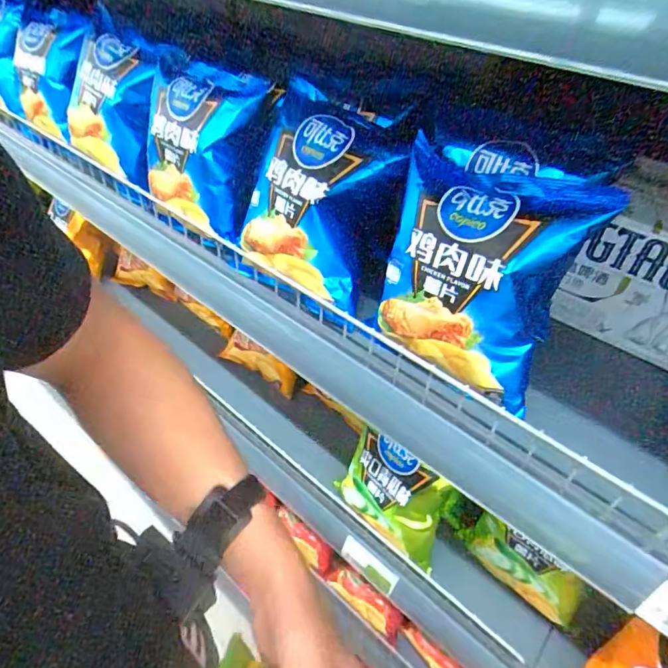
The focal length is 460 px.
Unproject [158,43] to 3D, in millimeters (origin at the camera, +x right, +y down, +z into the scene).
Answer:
(-205, -339, 542)

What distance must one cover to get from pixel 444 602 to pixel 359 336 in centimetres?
34.8

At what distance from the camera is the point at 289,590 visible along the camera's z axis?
332mm

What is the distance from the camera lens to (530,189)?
1.111ft

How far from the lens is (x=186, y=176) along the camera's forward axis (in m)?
0.492

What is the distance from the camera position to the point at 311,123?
41.5 centimetres

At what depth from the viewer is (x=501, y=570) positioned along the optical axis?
1.798 ft

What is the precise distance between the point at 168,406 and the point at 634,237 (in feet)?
1.367

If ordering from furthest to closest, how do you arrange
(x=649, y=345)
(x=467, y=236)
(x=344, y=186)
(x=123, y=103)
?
(x=123, y=103) → (x=649, y=345) → (x=344, y=186) → (x=467, y=236)

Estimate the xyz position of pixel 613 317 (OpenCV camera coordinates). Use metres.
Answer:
(0.271, -0.016, 0.451)

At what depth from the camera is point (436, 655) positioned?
0.714 metres

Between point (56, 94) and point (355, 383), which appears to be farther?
point (56, 94)

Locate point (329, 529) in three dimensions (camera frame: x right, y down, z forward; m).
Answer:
(-0.006, 0.267, 0.635)

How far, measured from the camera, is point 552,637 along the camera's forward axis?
0.536 m

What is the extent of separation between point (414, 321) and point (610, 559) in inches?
8.56

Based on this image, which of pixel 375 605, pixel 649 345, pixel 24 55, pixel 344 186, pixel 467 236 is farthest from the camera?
pixel 375 605

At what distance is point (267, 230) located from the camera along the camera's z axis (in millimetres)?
441

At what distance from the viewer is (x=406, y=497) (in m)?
0.520

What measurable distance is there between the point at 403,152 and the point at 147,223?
34.4 centimetres

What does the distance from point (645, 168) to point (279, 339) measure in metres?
0.350

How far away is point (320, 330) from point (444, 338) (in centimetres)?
13.0

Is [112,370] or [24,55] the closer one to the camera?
[112,370]
